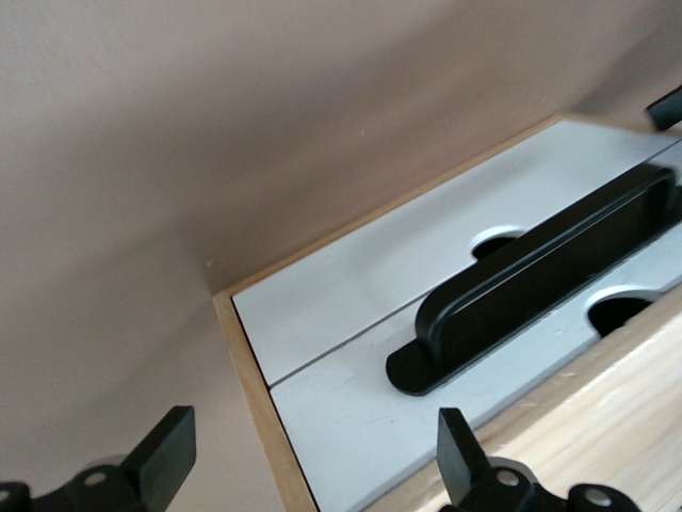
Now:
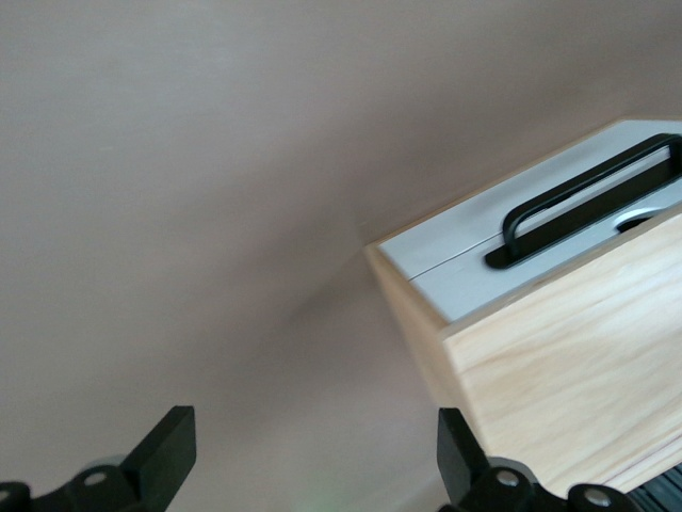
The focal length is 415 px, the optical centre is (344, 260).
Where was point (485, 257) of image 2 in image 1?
[389, 361]
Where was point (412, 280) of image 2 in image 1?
[275, 387]
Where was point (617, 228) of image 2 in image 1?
[590, 320]
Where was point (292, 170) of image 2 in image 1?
[68, 188]
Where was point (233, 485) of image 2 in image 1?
out of view
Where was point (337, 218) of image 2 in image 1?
[164, 261]
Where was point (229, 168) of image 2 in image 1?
out of view
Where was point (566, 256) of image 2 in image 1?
[519, 375]
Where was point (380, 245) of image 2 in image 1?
[234, 299]
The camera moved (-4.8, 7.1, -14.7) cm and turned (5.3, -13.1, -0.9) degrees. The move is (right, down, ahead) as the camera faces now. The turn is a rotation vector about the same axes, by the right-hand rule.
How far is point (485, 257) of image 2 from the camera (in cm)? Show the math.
In image 1: (389, 361)
Lens distortion: small
With the camera's turn undone = (389, 361) rotated by (-5.3, 13.1, 0.9) degrees = (490, 411)
Shift in y = 411 - 257 = 154 px
Pixels from centre = 411 - 260 = 151 px
Depth = (focal length * move down - pixels from centre * move ahead) / shift = (415 * 7.1 - 151 * (-14.7)) / 154 = (2946.5 - (-2219.7)) / 154 = 5166.2 / 154 = 33.5 cm
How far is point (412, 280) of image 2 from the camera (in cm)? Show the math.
In image 1: (275, 387)
Lens distortion: small
With the camera's turn undone = (275, 387) rotated by (-5.3, 13.1, 0.9) degrees = (368, 428)
Shift in y = 428 - 280 = 148 px
Pixels from centre = 428 - 260 = 168 px
Depth = (focal length * move down - pixels from centre * move ahead) / shift = (415 * 7.1 - 168 * (-14.7)) / 148 = (2946.5 - (-2469.6)) / 148 = 5416.1 / 148 = 36.6 cm
